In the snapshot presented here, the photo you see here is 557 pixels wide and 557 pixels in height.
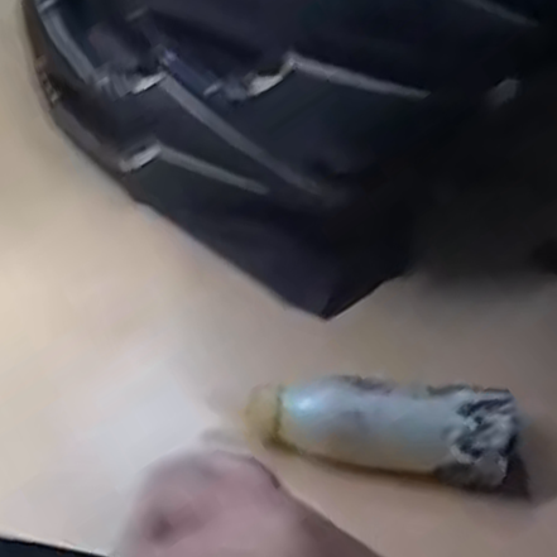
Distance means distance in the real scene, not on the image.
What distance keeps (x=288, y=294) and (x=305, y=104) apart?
126 mm

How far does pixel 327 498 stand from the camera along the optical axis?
1.667 ft

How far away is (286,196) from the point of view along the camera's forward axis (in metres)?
0.53

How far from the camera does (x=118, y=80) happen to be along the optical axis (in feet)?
1.82

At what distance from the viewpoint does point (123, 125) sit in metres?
0.60

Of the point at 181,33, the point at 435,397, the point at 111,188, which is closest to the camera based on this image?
the point at 435,397

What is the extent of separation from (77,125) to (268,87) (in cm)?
19.2

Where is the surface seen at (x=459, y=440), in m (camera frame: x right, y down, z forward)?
(0.085, 0.076, 0.483)

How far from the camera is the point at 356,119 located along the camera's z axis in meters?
0.50

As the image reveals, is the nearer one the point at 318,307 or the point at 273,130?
the point at 273,130

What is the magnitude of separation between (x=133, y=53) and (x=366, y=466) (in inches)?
10.20

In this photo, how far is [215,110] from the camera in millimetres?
525

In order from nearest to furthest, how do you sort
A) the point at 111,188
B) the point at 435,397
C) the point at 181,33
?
the point at 435,397 → the point at 181,33 → the point at 111,188

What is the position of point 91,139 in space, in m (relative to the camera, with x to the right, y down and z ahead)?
(-0.124, -0.092, 0.636)

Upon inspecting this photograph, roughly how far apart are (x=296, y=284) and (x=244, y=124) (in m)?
0.11

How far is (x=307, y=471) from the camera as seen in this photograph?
50.2 centimetres

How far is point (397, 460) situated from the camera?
490 millimetres

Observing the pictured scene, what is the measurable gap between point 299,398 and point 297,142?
13.3cm

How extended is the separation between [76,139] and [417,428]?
303 millimetres

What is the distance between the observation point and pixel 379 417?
19.14 inches

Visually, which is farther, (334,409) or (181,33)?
(181,33)

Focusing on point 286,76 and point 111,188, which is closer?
point 286,76

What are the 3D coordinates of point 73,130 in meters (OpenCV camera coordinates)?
(-0.137, -0.099, 0.640)
